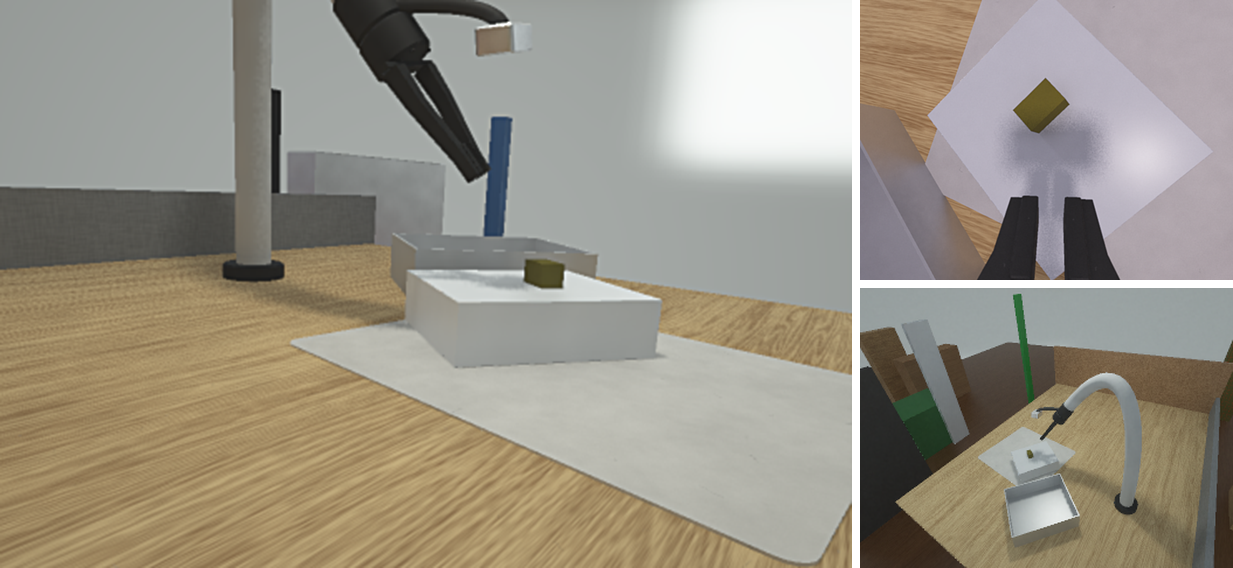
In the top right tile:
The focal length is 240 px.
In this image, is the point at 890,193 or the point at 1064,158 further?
the point at 890,193

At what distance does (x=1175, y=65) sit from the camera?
242mm

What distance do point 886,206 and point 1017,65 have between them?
0.26 m

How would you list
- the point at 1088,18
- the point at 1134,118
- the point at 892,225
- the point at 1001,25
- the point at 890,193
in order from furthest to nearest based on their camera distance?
the point at 892,225 → the point at 1001,25 → the point at 1088,18 → the point at 890,193 → the point at 1134,118

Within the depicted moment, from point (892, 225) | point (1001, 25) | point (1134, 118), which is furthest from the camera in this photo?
point (892, 225)

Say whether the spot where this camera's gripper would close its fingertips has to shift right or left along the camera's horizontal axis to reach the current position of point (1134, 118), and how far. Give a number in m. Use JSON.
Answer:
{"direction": "right", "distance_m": 0.070}

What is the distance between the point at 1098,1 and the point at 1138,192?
21.0cm

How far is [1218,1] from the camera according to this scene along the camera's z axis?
0.24 metres

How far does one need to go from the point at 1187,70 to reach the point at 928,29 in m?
0.32

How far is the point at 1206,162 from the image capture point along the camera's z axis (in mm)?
231

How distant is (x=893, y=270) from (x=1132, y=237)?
0.991ft

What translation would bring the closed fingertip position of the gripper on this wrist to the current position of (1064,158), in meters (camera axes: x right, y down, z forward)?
(0.014, -0.014, 0.104)

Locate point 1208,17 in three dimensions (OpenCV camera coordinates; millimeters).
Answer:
(161, -122, 237)

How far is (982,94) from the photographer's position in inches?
9.08

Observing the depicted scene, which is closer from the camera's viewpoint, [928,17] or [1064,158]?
[1064,158]

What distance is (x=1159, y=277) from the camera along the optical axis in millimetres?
236

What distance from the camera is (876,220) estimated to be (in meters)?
0.32

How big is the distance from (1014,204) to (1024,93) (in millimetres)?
141

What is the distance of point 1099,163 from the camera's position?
201 millimetres

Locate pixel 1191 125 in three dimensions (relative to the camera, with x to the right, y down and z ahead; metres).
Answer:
(0.143, -0.015, 0.236)

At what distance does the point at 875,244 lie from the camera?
12.57 inches

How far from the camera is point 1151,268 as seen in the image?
0.24 meters

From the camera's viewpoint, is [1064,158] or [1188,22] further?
[1188,22]

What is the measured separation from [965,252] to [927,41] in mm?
273

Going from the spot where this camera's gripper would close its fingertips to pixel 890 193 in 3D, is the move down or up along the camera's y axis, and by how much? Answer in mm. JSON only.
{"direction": "down", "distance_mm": 23}

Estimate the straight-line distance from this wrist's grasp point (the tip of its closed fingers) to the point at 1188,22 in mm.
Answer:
247

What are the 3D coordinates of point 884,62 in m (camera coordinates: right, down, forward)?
(-0.227, -0.108, 0.335)
